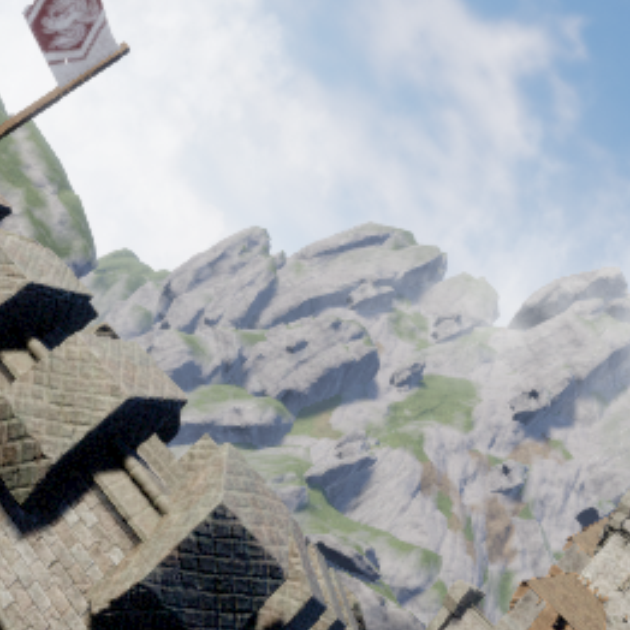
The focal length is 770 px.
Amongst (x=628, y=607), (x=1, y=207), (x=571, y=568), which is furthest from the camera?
(x=571, y=568)

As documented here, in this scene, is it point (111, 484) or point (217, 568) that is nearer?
point (217, 568)

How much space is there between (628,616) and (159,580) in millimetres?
58788

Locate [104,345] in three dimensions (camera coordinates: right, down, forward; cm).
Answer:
(-289, 30, 1127)

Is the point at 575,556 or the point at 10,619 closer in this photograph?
the point at 10,619

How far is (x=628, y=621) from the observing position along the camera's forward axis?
194ft

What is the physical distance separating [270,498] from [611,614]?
2243 inches

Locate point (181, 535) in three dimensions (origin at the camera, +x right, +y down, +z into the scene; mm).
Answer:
(-1475, 2404, 9531)

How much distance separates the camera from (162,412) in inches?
444

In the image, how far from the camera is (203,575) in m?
9.62

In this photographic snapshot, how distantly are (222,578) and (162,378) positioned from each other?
3069 mm

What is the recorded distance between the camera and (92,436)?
10414 millimetres

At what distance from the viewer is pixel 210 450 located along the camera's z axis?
2144cm

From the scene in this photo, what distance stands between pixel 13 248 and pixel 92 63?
5215mm

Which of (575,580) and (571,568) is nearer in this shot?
(575,580)

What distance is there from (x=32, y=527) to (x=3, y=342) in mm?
2731

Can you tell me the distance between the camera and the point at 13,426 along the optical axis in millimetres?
10598

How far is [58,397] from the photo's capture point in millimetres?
10601

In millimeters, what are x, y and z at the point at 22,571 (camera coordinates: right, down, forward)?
(-3446, 2935, 10232)

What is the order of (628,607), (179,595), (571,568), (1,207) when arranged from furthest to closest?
(571,568) → (628,607) → (1,207) → (179,595)

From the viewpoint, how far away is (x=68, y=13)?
13.8 m

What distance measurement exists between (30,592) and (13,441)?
70.5 inches

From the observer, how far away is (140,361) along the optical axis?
38.1ft
